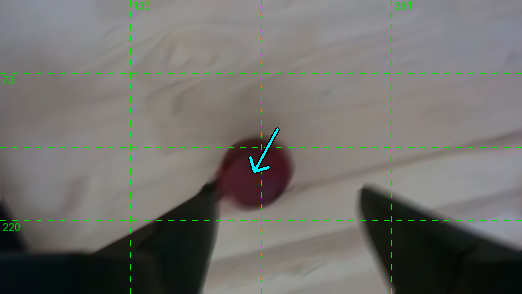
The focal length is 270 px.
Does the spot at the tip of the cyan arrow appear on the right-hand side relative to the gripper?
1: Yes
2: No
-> 2
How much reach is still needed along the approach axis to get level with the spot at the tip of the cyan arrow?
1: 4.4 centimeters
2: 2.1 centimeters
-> 1
